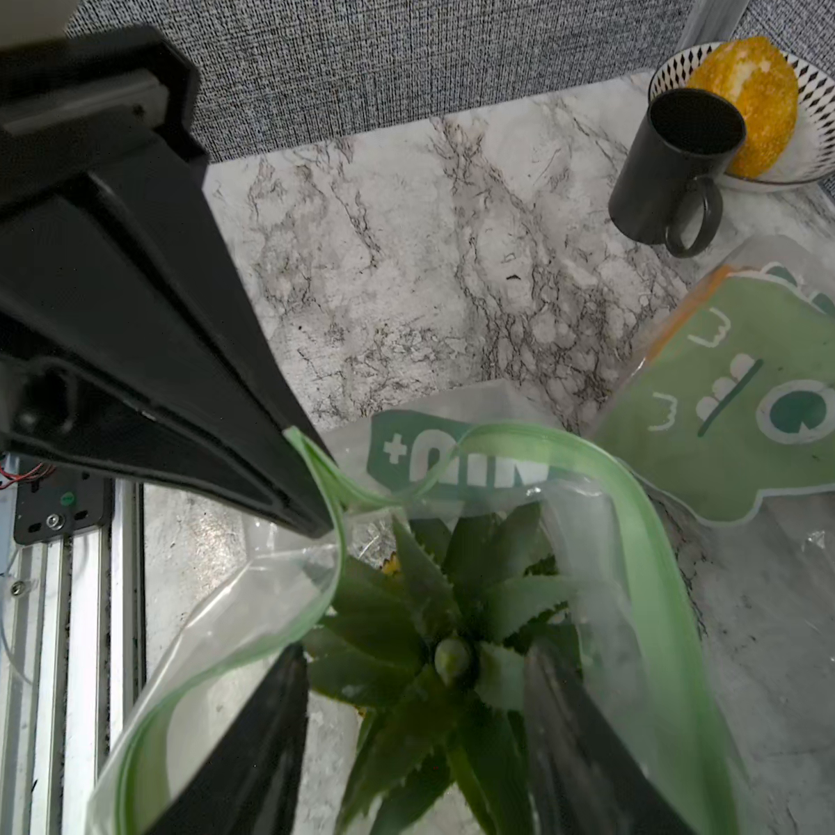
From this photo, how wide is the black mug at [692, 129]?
Something like 79 mm.
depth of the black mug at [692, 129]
427 mm from the camera.
